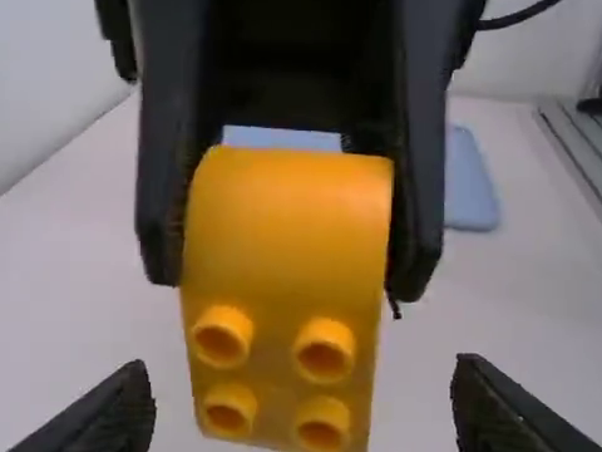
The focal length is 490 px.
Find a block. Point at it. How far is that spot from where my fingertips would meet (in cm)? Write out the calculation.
Where the fingertips would meet: at (304, 383), depth ≈ 9.5 cm
Block: at (287, 275), depth ≈ 7.0 cm
Ahead = object depth - fingertip depth = 7.0 - 9.5 = -2.5 cm
Right of the fingertips ≈ -0.2 cm
Down from the fingertips ≈ -2.4 cm
Total distance = √(ahead² + right² + down²) = √((-2.5)² + (-0.2)² + (-2.4)²) = 3.5 cm
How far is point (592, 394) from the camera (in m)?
0.36
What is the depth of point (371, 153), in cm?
11.7
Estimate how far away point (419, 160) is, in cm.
7.2
